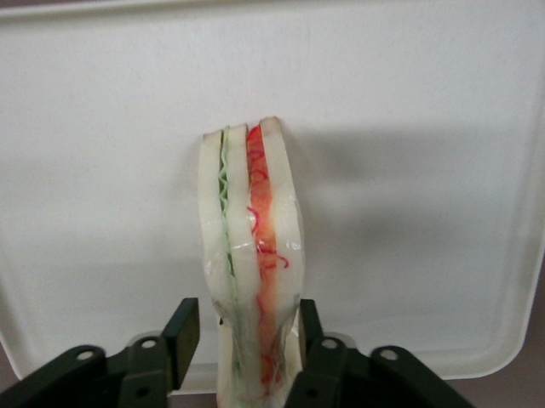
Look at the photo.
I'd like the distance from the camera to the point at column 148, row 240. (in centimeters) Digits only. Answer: 22.3
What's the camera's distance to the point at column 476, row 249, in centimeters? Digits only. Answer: 22.4
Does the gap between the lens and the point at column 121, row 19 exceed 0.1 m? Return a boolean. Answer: true
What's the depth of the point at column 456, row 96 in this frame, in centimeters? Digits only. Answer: 19.0
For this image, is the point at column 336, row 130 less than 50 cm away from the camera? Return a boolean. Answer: true
